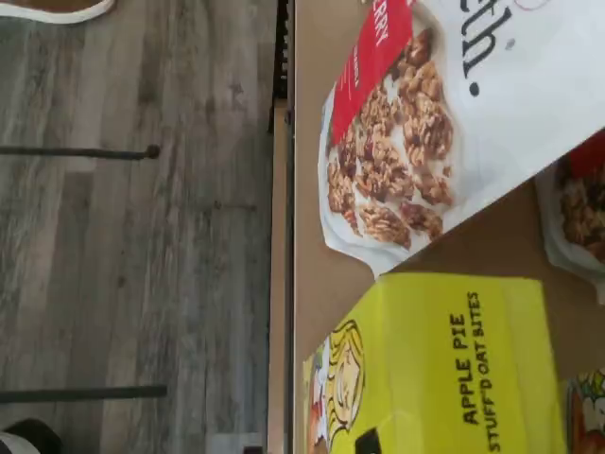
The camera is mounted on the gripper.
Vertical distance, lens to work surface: 11.9 inches
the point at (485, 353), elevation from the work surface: 6.0 inches
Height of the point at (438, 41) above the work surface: 5.5 inches
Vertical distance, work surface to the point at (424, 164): 4.3 inches
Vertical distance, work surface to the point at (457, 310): 6.1 inches
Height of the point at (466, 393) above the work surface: 6.1 inches
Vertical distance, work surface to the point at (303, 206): 0.0 inches
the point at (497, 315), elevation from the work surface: 6.0 inches
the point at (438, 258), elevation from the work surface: 0.0 inches
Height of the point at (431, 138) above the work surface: 4.7 inches
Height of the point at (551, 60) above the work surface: 6.9 inches
